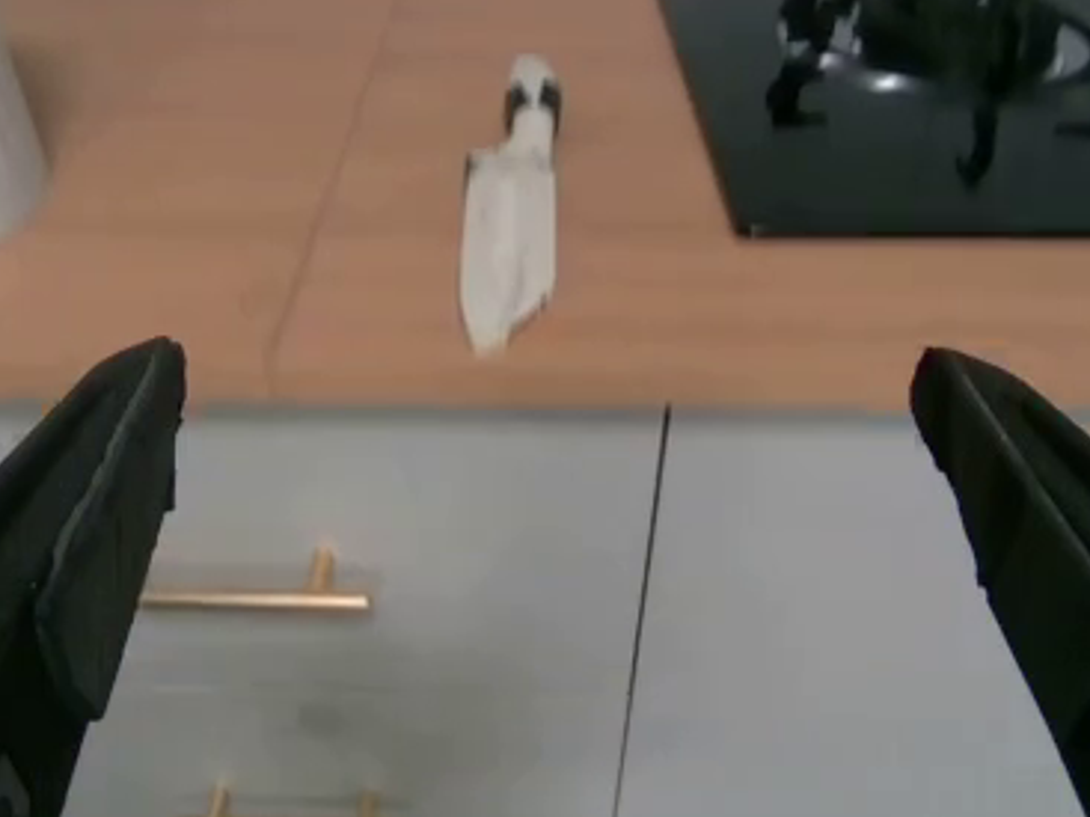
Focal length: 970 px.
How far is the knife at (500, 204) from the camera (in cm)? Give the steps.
Actual size ≈ 4.2 cm
Edge pixels: (464, 203), (556, 206)
Size in pixels = sqrt((556 - 464)^2 + (206 - 203)^2) = 92 px
Depth = focal length * actual size / size in pixels = 970 * 4.2 / 92 = 44.3 cm
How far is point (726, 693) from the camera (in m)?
0.53
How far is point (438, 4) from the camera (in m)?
0.69
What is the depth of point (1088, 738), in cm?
9.2
